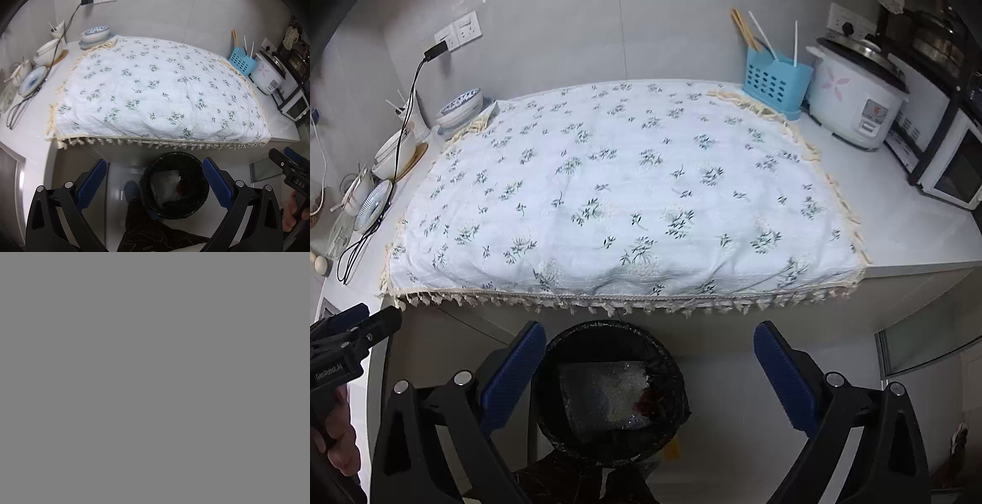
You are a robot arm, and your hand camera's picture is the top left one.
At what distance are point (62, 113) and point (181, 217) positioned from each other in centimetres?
53.3

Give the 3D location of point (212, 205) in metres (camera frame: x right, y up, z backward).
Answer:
(0.586, -0.773, -0.889)

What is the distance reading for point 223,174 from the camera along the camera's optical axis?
0.08 meters

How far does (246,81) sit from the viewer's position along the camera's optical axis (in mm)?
462

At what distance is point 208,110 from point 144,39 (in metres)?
0.50

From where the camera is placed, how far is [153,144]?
15.12 inches

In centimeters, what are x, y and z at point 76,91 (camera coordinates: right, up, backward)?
(-23.4, 11.0, -29.6)

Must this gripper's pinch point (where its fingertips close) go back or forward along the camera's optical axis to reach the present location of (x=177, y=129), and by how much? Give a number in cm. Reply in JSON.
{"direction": "forward", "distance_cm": 15.8}

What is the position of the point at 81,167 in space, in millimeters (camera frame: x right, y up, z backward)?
(-326, -182, -446)

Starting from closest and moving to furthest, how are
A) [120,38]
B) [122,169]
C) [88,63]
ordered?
[88,63], [120,38], [122,169]

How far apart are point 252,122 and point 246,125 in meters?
0.06

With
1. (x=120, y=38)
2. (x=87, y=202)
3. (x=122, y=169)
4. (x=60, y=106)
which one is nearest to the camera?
(x=87, y=202)

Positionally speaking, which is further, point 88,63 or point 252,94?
point 252,94

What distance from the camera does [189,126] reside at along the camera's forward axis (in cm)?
29.0

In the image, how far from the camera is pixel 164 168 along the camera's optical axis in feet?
1.79

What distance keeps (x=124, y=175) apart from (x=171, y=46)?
40.22 inches

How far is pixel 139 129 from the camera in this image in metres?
0.29

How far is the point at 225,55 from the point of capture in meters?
0.56

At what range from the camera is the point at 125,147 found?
52.7cm

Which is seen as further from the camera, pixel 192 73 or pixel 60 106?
pixel 192 73

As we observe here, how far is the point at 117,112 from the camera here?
0.28 metres

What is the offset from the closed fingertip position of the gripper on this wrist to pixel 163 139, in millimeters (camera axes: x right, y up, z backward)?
(26, 1, -191)

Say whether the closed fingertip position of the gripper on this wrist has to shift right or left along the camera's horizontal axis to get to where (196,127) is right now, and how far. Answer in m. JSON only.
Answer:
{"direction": "right", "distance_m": 0.110}

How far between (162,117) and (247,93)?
18.94 inches

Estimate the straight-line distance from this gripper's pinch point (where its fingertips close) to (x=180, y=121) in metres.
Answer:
0.18

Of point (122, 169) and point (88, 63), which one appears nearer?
point (88, 63)
